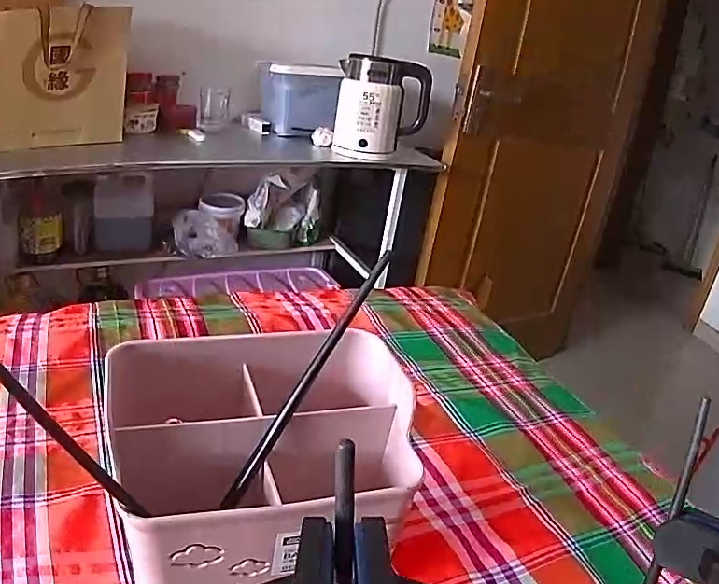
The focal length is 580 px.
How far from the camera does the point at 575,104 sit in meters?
1.561

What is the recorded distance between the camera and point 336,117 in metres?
1.307

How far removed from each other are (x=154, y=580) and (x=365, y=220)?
1.378 meters

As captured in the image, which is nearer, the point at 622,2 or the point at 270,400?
the point at 270,400

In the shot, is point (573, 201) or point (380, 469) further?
point (573, 201)

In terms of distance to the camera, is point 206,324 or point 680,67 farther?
point 680,67

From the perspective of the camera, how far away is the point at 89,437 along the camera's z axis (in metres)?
0.395

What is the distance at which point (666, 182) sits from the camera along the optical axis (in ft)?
11.072

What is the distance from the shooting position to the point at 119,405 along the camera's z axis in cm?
26.3

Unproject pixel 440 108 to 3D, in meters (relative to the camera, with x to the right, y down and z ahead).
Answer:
(0.256, -0.594, 1.768)

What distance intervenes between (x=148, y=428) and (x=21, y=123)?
3.693 ft

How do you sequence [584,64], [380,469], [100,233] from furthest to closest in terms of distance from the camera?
[584,64] > [100,233] > [380,469]

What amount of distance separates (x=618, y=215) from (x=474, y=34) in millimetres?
2324

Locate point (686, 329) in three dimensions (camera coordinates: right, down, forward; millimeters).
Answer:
(1778, 144, 2762)

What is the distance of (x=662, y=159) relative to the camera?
3278 millimetres

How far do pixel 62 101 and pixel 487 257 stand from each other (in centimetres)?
120.5

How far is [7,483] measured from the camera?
33.3cm

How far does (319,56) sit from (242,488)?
1544 millimetres

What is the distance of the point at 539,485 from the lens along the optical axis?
1.406 feet

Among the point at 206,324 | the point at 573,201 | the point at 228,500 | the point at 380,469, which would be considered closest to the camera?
the point at 228,500

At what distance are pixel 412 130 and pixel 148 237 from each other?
2.388 ft

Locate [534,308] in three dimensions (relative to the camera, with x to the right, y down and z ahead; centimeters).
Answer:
(60.6, 4.6, 193.2)

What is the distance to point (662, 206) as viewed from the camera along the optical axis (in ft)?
11.301
